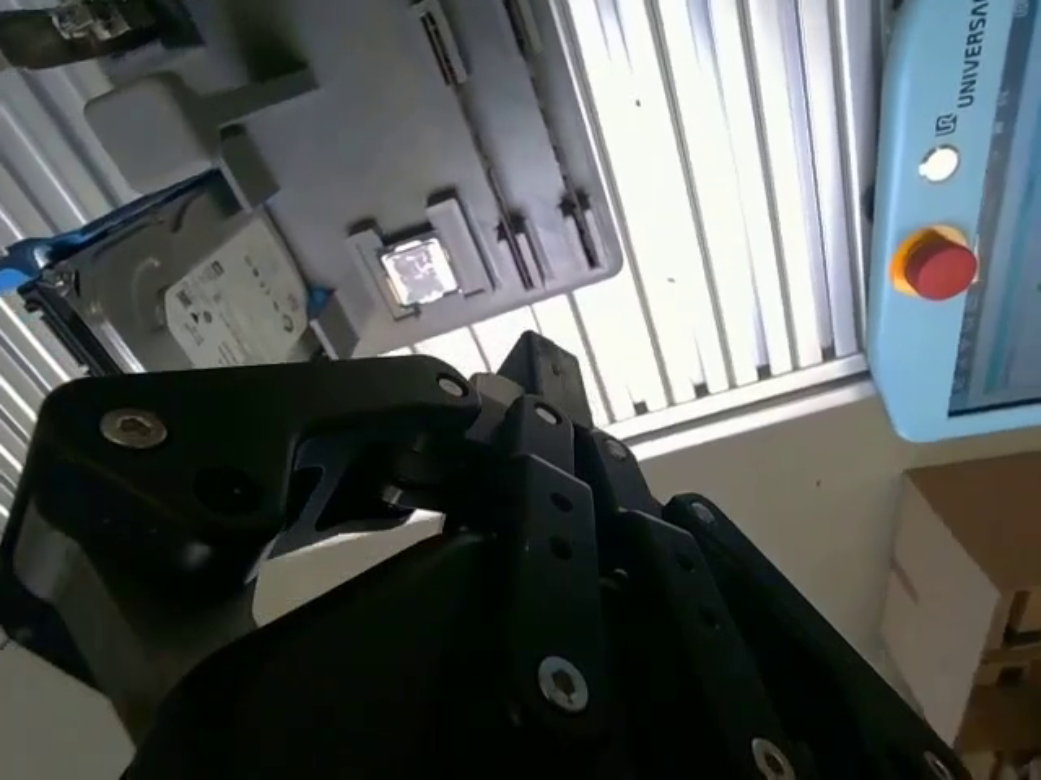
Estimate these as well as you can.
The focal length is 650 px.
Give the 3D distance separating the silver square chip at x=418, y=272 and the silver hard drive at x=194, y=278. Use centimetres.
12
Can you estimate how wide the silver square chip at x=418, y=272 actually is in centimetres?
4
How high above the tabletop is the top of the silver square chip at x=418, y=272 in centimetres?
2
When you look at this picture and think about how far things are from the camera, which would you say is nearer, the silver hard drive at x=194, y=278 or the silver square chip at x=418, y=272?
silver hard drive
